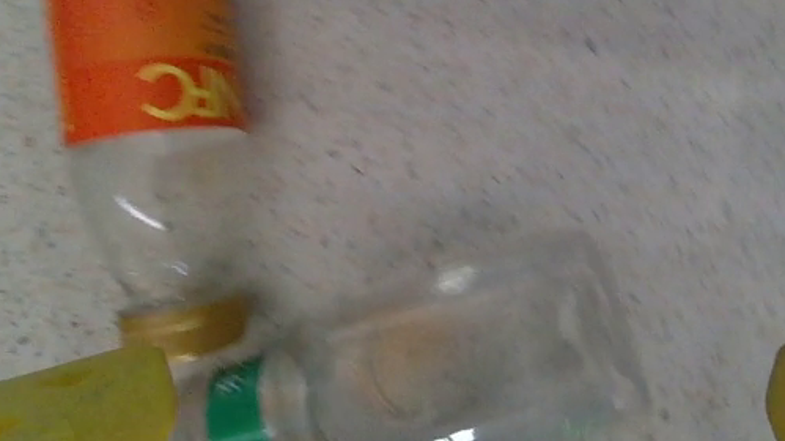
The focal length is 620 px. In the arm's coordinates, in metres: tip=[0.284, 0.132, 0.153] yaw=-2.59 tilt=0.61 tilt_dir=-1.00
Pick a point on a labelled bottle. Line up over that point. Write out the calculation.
Labelled bottle: at (140, 22)
Where the gripper would land: (473, 308)
Offset right in the image ≈ -0.102 m
Offset up in the image ≈ 0.088 m
Image right, in the arm's axes = (cos(yaw), sin(yaw)) = (cos(-2.59), sin(-2.59)) = (-0.852, -0.524)
Image up, in the arm's axes = (-sin(yaw), cos(yaw)) = (0.524, -0.852)
Move = offset right × image right + offset up × image up = -0.102 × (-0.852, -0.524) + 0.088 × (0.524, -0.852) = (0.133, -0.022) m
Goal = tip + move = (0.284, 0.132) + (0.133, -0.022) = (0.417, 0.110) m
Distance to move = √(0.133² + (-0.022)²) = 0.135 m
Already lined up (within 0.02 m)? 0.135 ≥ 0.02, so no
